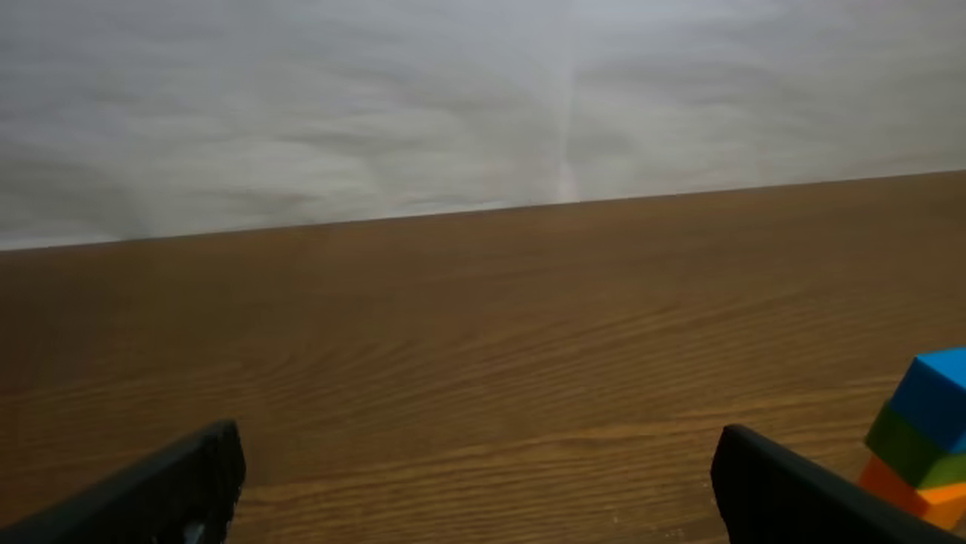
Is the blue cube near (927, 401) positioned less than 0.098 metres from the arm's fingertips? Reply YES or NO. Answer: NO
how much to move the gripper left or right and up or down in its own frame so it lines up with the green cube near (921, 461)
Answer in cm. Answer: right: 19.1 centimetres, down: 9.1 centimetres
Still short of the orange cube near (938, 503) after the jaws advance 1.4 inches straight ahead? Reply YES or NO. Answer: YES
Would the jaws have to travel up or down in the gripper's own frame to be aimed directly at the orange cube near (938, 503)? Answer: down
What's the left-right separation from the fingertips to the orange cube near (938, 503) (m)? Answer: right: 0.195 metres
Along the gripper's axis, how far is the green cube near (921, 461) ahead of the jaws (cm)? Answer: 8.6 centimetres
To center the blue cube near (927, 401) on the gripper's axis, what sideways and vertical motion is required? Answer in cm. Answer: right: 19.1 centimetres, down: 6.6 centimetres
